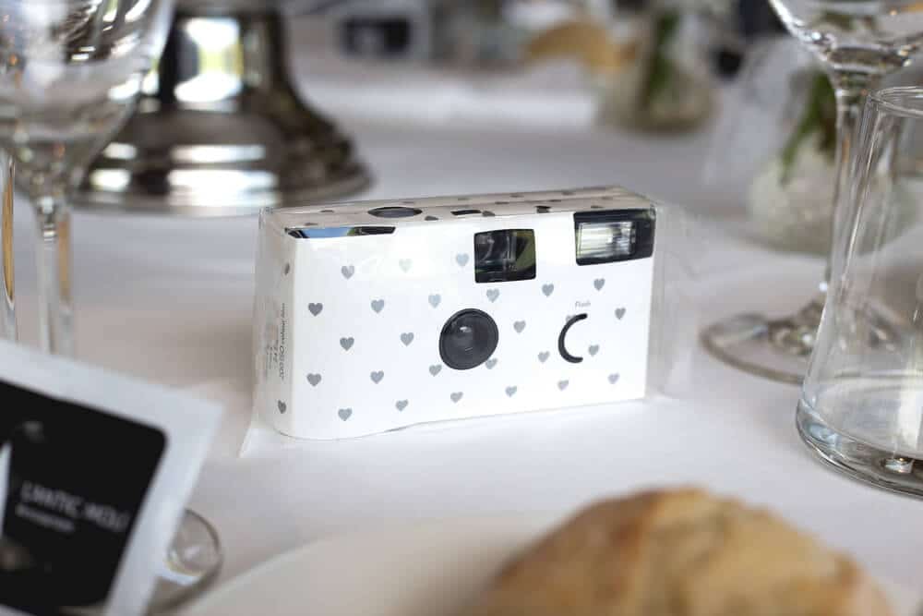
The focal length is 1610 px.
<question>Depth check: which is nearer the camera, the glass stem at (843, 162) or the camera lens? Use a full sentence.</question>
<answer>Looking at the glass stem at (843, 162) and the camera lens, what sits nearer the lens is the camera lens.</answer>
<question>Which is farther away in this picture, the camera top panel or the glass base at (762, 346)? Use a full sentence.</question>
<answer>For the camera top panel versus the glass base at (762, 346), the deeper object is the glass base.</answer>
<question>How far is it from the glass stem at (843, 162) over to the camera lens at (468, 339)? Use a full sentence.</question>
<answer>The 3D distance between the glass stem at (843, 162) and the camera lens at (468, 339) comes to 16.0 centimetres.</answer>
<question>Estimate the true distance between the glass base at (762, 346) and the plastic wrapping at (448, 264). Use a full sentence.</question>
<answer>The Euclidean distance from the glass base at (762, 346) to the plastic wrapping at (448, 264) measures 15.1 centimetres.</answer>
